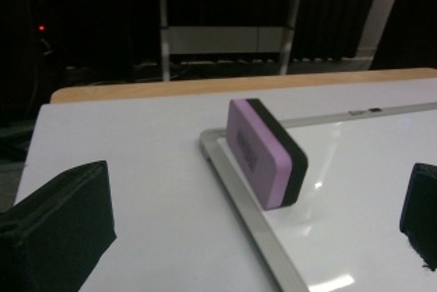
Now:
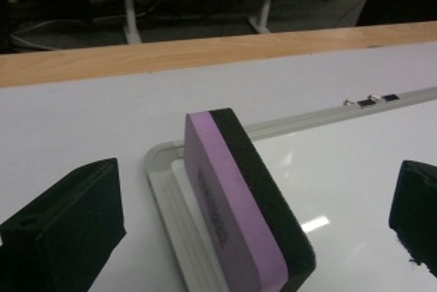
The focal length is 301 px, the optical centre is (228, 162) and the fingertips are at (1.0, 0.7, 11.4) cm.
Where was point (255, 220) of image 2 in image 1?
[274, 141]
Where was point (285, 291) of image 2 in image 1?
[292, 185]
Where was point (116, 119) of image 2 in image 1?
[177, 118]
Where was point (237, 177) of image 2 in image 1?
[263, 126]
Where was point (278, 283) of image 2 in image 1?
[287, 169]
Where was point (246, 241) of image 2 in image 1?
[268, 148]
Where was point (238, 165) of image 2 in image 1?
[264, 121]
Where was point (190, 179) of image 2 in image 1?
[230, 146]
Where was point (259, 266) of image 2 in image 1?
[275, 156]
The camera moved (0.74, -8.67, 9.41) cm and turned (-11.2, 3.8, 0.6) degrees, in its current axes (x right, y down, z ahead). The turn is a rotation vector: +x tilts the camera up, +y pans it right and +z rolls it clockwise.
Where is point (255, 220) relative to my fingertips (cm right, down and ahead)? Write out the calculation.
Match in image 1: (274, 141)
Lens distortion: small
With the camera's turn undone = (274, 141) rotated by (11.2, -3.8, -0.6) degrees = (254, 80)
Shift in y = 80 - 220 = -140 px
Pixels from centre = 80 - 162 = -82 px
Depth = (focal length * move down - pixels from centre * move ahead) / shift = (301 * (-8.67) - (-82) * 9.41) / (-140) = (-2609.67 - (-771.62)) / (-140) = -1838.05 / (-140) = 13.1 cm
Right of the camera = (x - centre x) * depth / focal length = (255 - 228) * 13.1 / 301 = 1.2 cm
Down from the camera = (y - centre y) * depth / focal length = (220 - 162) * 13.1 / 301 = 2.5 cm
From the fingertips = (right, down, depth) - fingertips = (1.2, 2.5, 13.1) - (1.0, 0.7, 11.4) = (0.2, 1.8, 1.7) cm
Would the fingertips close on that exact spot? no
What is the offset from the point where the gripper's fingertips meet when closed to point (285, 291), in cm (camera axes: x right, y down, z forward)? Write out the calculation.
Match in image 1: (292, 185)
Lens distortion: small
With the camera's turn undone = (292, 185) rotated by (11.2, -3.8, -0.6) degrees = (271, 125)
Shift in y = 125 - 291 = -166 px
Pixels from centre = 125 - 162 = -37 px
Depth = (focal length * move down - pixels from centre * move ahead) / shift = (301 * (-8.67) - (-37) * 9.41) / (-166) = (-2609.67 - (-348.17)) / (-166) = -2261.5 / (-166) = 13.6 cm
Right of the camera = (x - centre x) * depth / focal length = (285 - 228) * 13.6 / 301 = 2.6 cm
Down from the camera = (y - centre y) * depth / focal length = (291 - 162) * 13.6 / 301 = 5.8 cm
From the fingertips = (right, down, depth) - fingertips = (2.6, 5.8, 13.6) - (1.0, 0.7, 11.4) = (1.6, 5.1, 2.2) cm
Would the fingertips close on that exact spot? no
